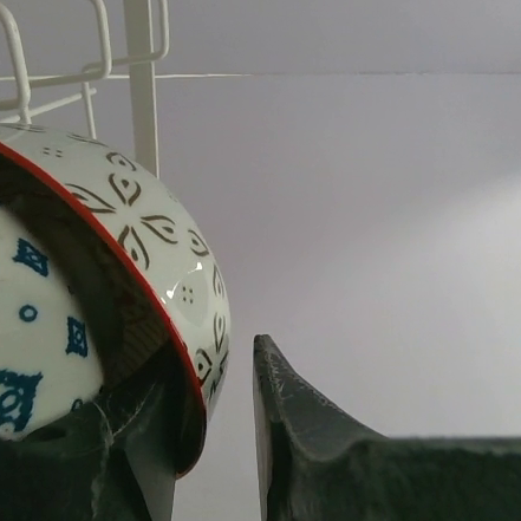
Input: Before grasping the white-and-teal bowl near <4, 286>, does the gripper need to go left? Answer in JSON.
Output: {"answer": true}
